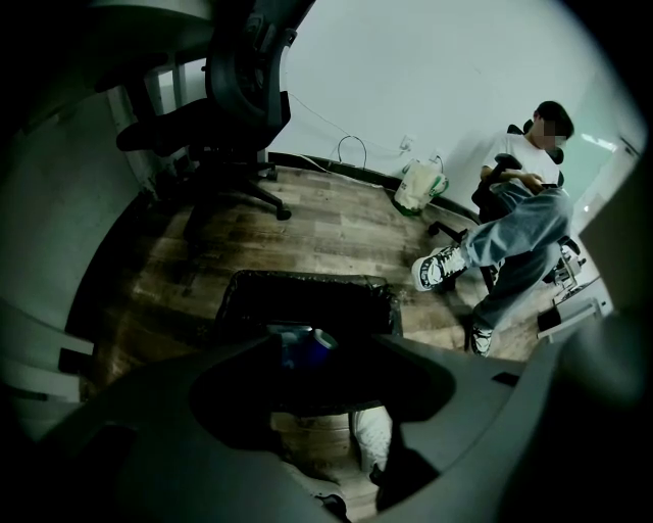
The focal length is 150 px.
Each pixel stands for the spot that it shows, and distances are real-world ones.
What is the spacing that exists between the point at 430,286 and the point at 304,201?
694mm

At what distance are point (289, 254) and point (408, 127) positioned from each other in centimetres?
105.0

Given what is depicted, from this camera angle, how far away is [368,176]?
1028 millimetres

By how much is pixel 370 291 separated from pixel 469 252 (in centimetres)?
40.7

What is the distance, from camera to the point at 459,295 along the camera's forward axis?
698 millimetres

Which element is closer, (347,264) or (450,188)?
(347,264)

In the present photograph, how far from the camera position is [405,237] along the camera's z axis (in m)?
0.826

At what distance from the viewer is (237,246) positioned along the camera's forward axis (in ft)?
1.838

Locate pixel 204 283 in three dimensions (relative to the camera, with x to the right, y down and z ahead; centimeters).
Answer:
(-42.7, 7.7, 45.3)

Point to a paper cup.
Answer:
(303, 345)

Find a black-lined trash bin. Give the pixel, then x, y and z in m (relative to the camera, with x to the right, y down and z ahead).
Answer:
[305,284], at (-0.035, 0.037, 0.244)

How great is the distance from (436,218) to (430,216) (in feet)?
0.240

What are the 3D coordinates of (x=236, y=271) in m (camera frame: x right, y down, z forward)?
(-0.327, 0.036, 0.508)

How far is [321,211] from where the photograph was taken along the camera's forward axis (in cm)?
77.2

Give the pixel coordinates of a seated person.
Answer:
(510, 203)

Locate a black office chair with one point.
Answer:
(240,111)

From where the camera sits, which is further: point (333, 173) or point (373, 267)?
point (333, 173)

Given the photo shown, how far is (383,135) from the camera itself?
782 mm

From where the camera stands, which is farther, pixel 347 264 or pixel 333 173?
pixel 333 173

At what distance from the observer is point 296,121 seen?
27.90 inches

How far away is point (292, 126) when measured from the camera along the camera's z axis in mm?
733
